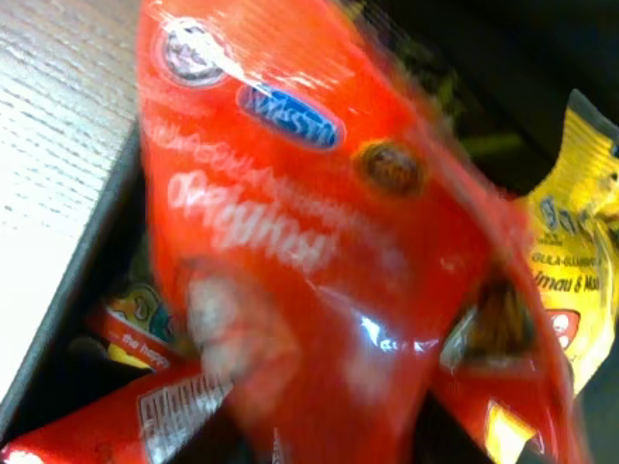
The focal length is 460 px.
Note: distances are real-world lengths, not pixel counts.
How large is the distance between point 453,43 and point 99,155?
117 millimetres

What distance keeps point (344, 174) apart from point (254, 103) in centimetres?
2.5

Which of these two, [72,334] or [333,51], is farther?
[72,334]

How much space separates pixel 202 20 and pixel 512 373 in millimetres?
106

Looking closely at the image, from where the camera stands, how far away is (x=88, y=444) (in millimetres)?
106

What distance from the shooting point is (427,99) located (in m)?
0.139

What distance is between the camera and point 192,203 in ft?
0.328

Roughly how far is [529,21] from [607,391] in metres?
0.143

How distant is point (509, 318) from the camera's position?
11.1 centimetres

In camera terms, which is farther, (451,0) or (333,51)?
(451,0)

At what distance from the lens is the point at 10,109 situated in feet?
0.459

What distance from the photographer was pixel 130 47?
0.139 metres

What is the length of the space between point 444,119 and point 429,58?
0.019 m

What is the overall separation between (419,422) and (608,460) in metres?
0.145

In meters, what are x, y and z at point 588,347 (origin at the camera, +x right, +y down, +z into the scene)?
(0.089, 0.037, 0.141)

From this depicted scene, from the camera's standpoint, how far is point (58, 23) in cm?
13.4

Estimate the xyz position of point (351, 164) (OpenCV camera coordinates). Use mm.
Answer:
(10, -15, 104)

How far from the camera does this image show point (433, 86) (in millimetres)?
139

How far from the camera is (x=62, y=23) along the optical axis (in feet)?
0.440

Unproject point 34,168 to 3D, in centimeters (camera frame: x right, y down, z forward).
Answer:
(-8.6, -2.0, 14.7)

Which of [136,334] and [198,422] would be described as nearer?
[198,422]
